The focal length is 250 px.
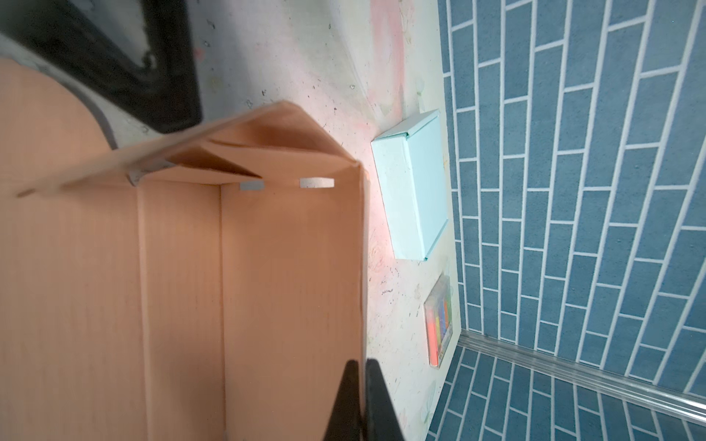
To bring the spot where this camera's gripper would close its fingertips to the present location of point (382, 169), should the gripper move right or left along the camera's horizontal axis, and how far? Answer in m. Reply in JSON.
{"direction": "right", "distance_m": 0.028}

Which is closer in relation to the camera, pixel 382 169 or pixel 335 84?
pixel 335 84

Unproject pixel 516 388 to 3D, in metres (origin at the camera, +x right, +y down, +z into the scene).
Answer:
(0.389, 0.366, 0.620)

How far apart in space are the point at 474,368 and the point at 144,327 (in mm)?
770

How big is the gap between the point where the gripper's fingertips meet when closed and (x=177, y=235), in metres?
0.110

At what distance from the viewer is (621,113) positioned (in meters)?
0.375

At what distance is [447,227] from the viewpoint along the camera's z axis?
534 mm

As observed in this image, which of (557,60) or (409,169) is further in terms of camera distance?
(557,60)

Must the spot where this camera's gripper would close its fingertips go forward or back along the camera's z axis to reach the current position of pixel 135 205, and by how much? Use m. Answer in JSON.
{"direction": "forward", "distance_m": 0.018}

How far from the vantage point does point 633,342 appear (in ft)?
1.691

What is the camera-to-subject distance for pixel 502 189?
0.513m

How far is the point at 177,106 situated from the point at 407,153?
8.61 inches

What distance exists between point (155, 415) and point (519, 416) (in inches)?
28.08

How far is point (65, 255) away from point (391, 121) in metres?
0.299

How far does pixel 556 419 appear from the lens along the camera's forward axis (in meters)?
0.545

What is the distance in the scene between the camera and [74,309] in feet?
0.325

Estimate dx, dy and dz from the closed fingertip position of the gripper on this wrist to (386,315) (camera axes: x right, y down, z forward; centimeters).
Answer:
(3.8, 5.7, 24.1)

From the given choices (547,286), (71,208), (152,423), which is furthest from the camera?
(547,286)

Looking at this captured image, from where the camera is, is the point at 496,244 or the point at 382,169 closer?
the point at 382,169

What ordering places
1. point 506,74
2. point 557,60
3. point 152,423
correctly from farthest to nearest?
1. point 506,74
2. point 557,60
3. point 152,423

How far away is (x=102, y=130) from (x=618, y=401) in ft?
2.960

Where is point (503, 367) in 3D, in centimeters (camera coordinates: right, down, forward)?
(38.7, 34.3, 66.8)

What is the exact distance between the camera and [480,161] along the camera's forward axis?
0.513 metres

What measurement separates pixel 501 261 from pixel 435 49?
441 millimetres

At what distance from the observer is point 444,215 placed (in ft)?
1.217

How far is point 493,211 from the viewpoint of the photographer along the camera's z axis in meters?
0.543

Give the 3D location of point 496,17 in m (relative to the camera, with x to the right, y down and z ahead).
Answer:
(0.220, -0.323, 0.402)
